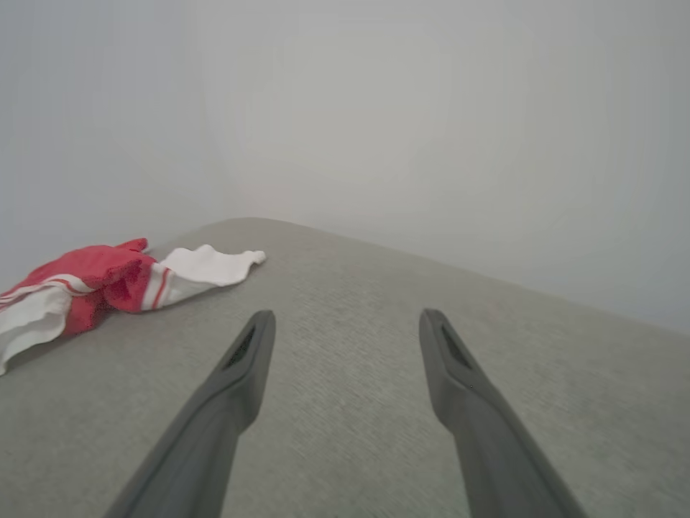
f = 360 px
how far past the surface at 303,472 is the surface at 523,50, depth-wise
By about 14 centimeters.
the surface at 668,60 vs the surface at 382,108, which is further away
The surface at 382,108 lies farther out.
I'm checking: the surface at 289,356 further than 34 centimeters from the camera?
No
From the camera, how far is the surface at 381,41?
I'd estimate 40 centimeters.
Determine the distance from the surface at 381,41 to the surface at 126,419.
That's roughly 43 centimeters.
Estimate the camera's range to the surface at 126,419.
About 22 centimeters.
